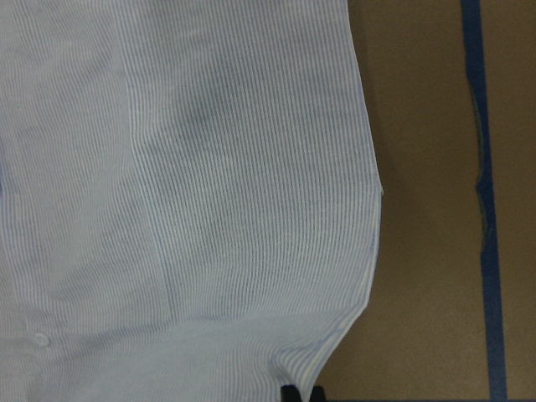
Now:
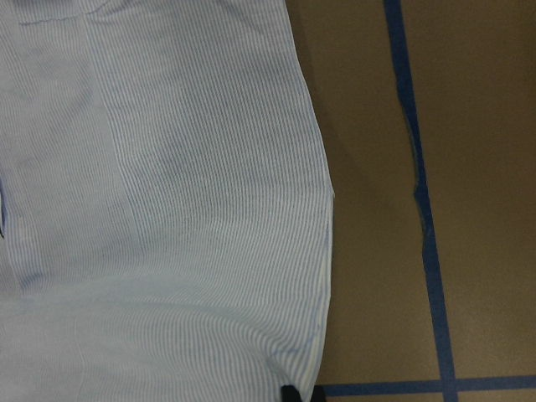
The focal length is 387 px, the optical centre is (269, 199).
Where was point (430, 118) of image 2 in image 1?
[499, 101]
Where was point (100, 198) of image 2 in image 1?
[111, 175]
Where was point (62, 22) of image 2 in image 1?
out of view
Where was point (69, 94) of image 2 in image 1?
[83, 56]
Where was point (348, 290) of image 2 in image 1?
[390, 294]
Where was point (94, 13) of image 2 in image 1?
out of view
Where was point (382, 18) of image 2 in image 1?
out of view
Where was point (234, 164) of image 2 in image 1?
[268, 144]
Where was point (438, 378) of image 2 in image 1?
[487, 397]
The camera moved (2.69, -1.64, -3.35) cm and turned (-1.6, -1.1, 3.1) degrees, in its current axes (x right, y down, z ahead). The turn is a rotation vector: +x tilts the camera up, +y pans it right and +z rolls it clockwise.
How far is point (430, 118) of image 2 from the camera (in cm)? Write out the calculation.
Same point in image 1: (499, 101)
Lens distortion: small
With the camera's turn undone = (499, 101) rotated by (1.6, 1.1, -3.1) degrees = (505, 75)
Shift in x = 505 - 430 = 75 px
Pixels from centre = 505 - 269 = 236 px
Depth = (focal length * move right - pixels from centre * move ahead) / shift = (387 * 2.69 - 236 * (-3.35)) / 75 = (1041.03 - (-790.6)) / 75 = 1831.63 / 75 = 24.4 cm
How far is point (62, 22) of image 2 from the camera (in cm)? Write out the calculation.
Same point in image 1: out of view, so can't triangulate
Depth ~ 28.6 cm
